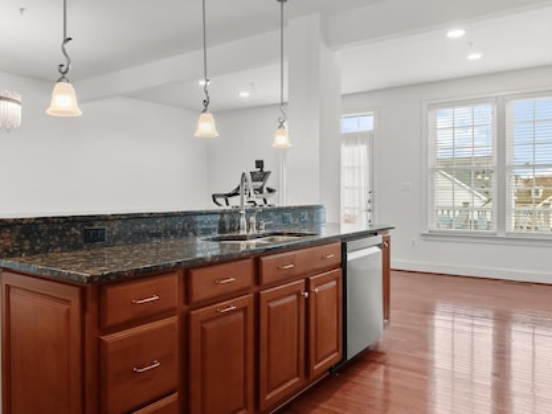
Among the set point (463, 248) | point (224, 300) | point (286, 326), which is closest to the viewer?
point (224, 300)

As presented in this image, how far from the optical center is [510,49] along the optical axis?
5257 mm

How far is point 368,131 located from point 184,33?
3662 millimetres

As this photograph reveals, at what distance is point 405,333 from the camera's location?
3.96 meters

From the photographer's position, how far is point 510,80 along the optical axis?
617 centimetres

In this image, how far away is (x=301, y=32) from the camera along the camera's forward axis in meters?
4.33

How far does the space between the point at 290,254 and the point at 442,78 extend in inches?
200

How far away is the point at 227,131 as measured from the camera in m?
9.11

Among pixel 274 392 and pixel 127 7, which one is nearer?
pixel 274 392

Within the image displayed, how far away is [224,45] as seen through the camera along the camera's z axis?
5119 millimetres

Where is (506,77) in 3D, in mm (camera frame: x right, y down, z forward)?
(3085, -1748, 6207)

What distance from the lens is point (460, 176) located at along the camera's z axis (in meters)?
6.66

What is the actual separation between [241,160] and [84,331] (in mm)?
7518

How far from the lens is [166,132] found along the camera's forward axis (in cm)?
852

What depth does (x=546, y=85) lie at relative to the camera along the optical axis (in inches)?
234

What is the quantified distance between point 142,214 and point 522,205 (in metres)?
5.50

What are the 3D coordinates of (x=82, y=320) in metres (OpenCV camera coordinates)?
(-0.65, 0.38, 1.54)

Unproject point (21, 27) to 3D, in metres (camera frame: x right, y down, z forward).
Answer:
(-2.55, -1.80, 4.46)

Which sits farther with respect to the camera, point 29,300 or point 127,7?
point 127,7

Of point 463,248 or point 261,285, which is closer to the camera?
point 261,285

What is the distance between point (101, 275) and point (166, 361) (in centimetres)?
47

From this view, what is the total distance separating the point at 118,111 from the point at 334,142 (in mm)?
4591

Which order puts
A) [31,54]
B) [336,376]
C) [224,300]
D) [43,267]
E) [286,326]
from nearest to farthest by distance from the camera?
[43,267], [224,300], [286,326], [336,376], [31,54]
